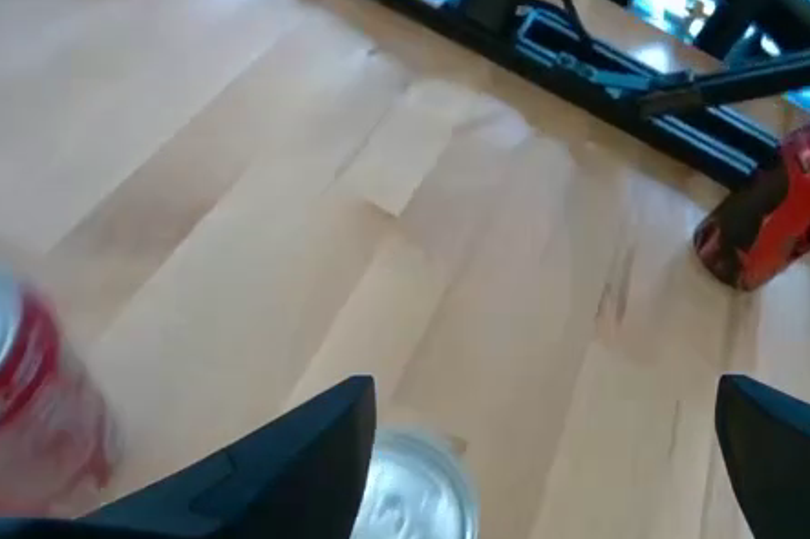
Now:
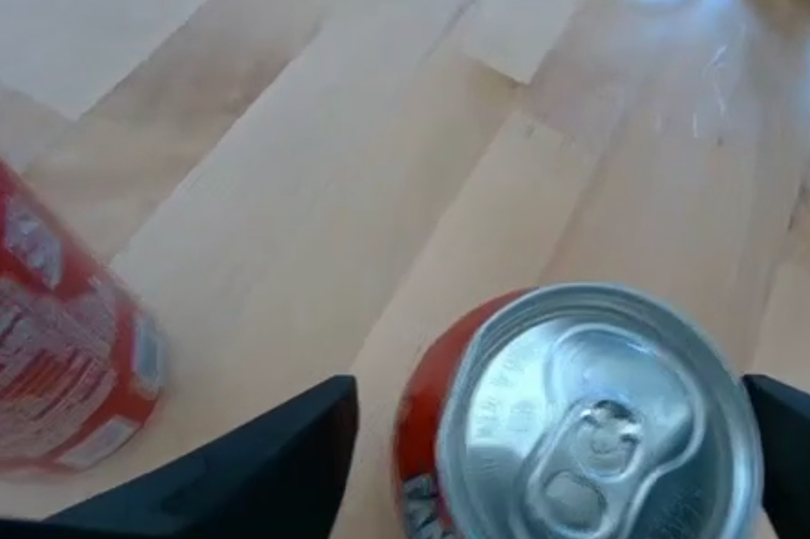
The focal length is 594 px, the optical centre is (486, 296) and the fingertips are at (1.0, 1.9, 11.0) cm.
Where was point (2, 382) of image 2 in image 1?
[40, 449]
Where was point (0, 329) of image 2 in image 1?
[45, 415]
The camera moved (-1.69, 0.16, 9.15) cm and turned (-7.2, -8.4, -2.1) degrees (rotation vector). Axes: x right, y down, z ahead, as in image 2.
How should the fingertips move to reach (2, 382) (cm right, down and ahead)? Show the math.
Match in image 1: (40, 449)
Lens distortion: small
With the camera's turn undone = (40, 449) rotated by (7.2, 8.4, 2.1) degrees = (168, 348)
Disparity in x = 168 - 2 = 166 px
Pixels from centre = 168 - 486 = -318 px
Depth = (focal length * move right - pixels from centre * move ahead) / disparity = (594 * (-1.69) - (-318) * 9.15) / 166 = (-1003.86 - (-2909.7)) / 166 = 1905.84 / 166 = 11.5 cm
Right of the camera = (x - centre x) * depth / focal length = (2 - 486) * 11.5 / 594 = -9.4 cm
Down from the camera = (y - centre y) * depth / focal length = (382 - 296) * 11.5 / 594 = 1.7 cm
From the fingertips = (right, down, depth) - fingertips = (-9.4, 1.7, 11.5) - (1.0, 1.9, 11.0) = (-10.4, -0.2, 0.5) cm
Is that point where the fingertips would close? no
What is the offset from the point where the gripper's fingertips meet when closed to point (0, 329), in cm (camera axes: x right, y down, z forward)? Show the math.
Match in image 1: (45, 415)
Lens distortion: small
With the camera's turn undone = (45, 415) rotated by (7.2, 8.4, 2.1) degrees = (170, 319)
Disparity in x = 170 - 0 = 170 px
Pixels from centre = 170 - 486 = -316 px
Depth = (focal length * move right - pixels from centre * move ahead) / disparity = (594 * (-1.69) - (-316) * 9.15) / 170 = (-1003.86 - (-2891.4)) / 170 = 1887.54 / 170 = 11.1 cm
Right of the camera = (x - centre x) * depth / focal length = (0 - 486) * 11.1 / 594 = -9.1 cm
Down from the camera = (y - centre y) * depth / focal length = (329 - 296) * 11.1 / 594 = 0.6 cm
From the fingertips = (right, down, depth) - fingertips = (-9.1, 0.6, 11.1) - (1.0, 1.9, 11.0) = (-10.1, -1.3, 0.1) cm
Is that point where the fingertips would close? no
